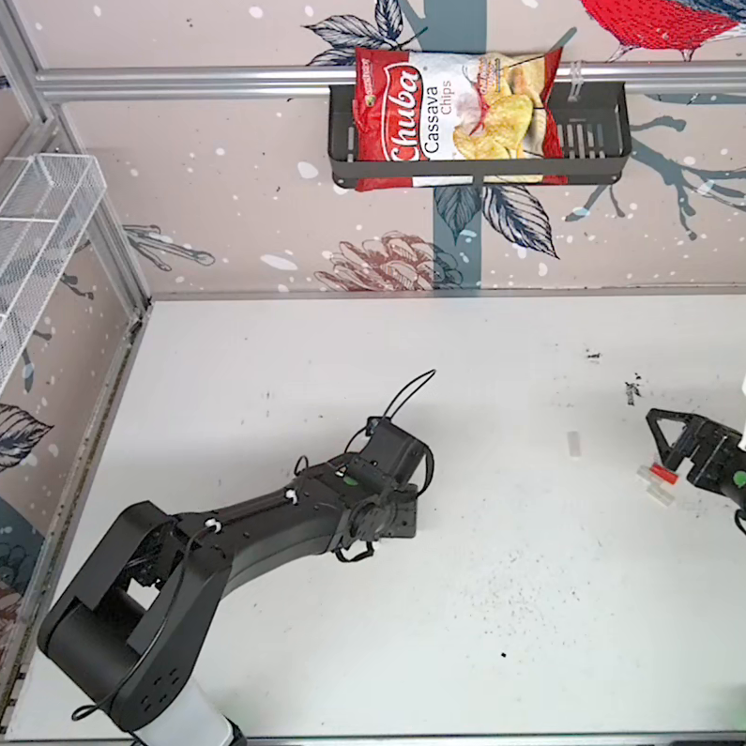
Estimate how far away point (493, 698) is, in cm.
80.9
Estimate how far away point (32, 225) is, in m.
0.892
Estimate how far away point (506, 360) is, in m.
1.130
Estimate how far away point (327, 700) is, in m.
0.816
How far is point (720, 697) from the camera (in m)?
0.802
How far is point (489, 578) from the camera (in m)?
0.899
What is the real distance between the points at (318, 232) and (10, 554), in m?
0.662
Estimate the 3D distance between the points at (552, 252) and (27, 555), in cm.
94.9
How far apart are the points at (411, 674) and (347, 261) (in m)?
0.699
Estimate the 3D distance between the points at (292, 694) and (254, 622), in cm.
10.6
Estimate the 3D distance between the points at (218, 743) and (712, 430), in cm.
56.8
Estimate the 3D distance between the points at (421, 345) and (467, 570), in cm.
39.9
